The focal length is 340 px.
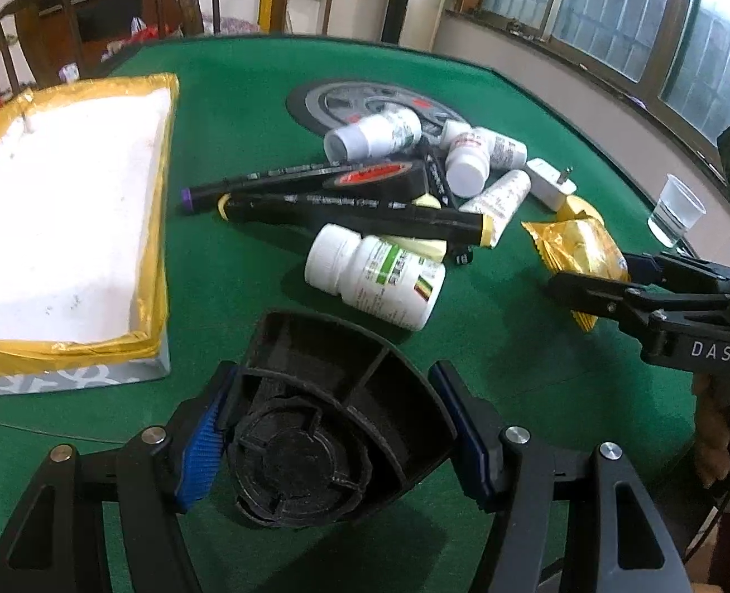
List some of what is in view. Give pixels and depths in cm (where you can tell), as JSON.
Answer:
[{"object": "tape roll", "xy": [374, 176], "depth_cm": 18.1}, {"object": "clear plastic cup", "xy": [677, 208]}]

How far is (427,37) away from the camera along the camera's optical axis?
1.57 metres

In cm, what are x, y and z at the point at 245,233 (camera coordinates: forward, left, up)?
(18.1, 6.6, 3.5)

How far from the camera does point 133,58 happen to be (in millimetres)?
387

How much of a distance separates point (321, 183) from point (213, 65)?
350mm

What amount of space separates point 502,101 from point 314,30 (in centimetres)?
185.4

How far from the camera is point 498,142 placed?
0.27m

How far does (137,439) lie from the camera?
2.49 inches

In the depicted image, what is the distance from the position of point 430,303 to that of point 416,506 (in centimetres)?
8.1

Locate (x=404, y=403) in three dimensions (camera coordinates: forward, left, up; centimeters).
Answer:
(9.1, -1.1, -2.9)

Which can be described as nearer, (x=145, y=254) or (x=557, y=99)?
(x=145, y=254)

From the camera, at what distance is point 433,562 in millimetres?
100

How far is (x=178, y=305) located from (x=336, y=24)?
2.29 metres

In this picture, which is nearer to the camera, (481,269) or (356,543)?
(356,543)

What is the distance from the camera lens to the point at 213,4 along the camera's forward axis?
3.357 ft

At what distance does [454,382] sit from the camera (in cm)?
9.6

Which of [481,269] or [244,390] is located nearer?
[244,390]

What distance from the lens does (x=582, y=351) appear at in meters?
0.18
